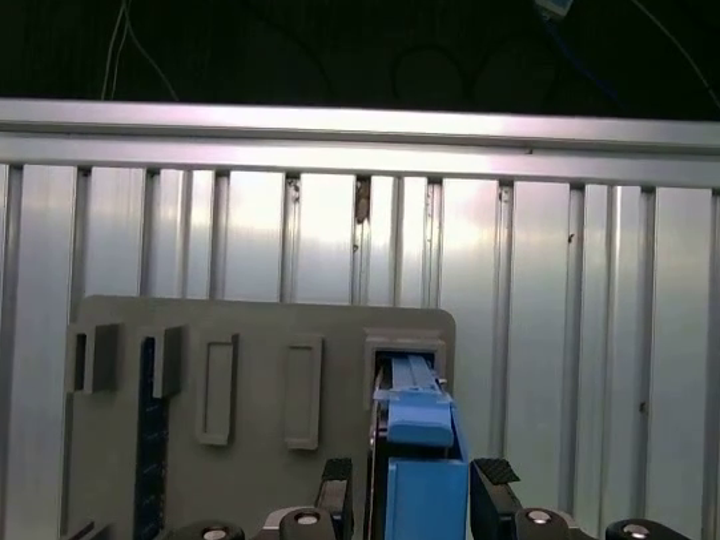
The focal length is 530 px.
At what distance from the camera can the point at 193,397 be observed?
0.290 m

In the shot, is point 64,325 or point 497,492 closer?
point 497,492

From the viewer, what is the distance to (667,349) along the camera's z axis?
28.7 cm

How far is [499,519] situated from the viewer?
115 mm

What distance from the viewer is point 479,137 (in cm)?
29.4

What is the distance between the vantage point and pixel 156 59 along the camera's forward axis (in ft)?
3.884

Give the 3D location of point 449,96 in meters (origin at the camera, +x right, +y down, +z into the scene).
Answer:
(0.193, -0.375, 1.139)

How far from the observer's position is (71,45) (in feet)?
3.927

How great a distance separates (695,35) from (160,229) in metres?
1.262

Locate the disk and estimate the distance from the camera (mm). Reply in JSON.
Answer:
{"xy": [423, 518], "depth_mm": 132}

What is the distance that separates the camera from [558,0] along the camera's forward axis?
44.30 inches

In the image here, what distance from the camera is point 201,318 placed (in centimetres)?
29.1

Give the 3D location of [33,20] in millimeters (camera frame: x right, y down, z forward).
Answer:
(-729, -558, 1205)

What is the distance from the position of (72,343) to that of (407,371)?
0.176 meters

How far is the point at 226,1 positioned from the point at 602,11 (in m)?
0.819

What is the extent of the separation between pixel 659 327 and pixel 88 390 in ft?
1.009

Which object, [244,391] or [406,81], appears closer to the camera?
[244,391]

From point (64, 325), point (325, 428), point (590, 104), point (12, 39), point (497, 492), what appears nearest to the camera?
point (497, 492)
